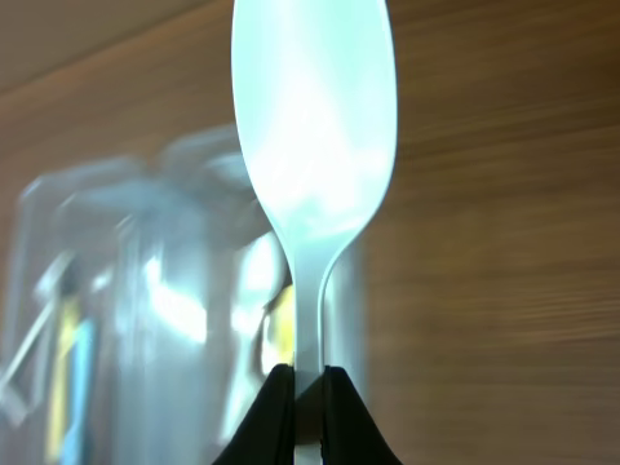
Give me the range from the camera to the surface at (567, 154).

Approximately 295 millimeters.

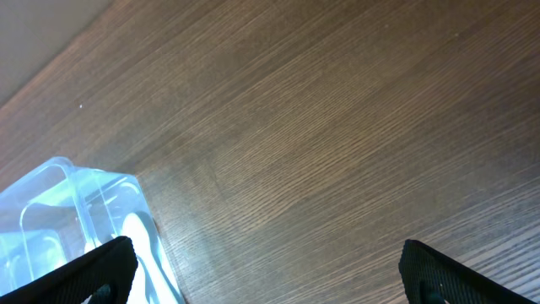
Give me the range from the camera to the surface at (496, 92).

Approximately 248 millimeters.

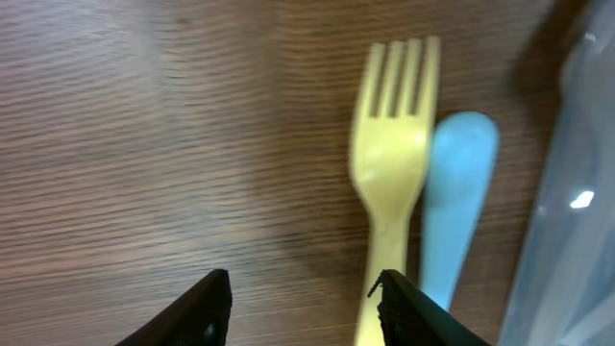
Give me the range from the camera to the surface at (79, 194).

Approximately 116 millimeters.

